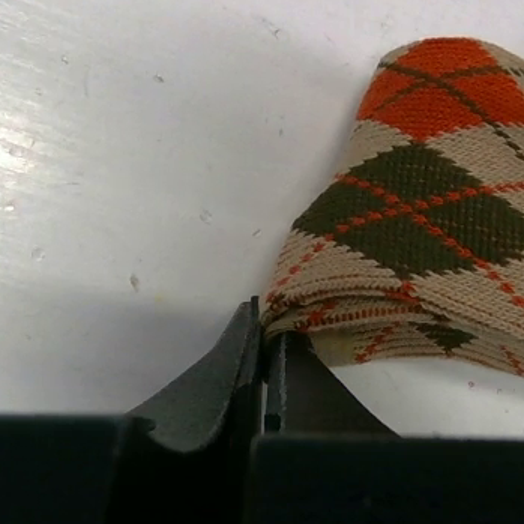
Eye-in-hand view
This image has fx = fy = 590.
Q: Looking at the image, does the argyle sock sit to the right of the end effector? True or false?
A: True.
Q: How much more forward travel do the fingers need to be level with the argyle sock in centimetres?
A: About 0.8 cm.
